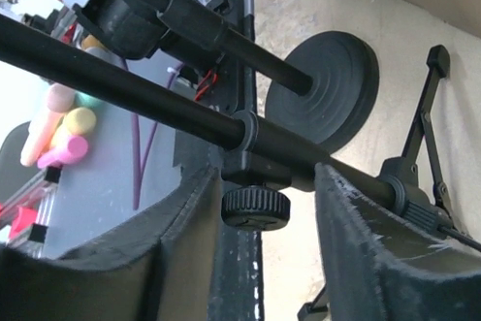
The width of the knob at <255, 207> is 2.1 cm.
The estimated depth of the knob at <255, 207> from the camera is 12.7 cm.
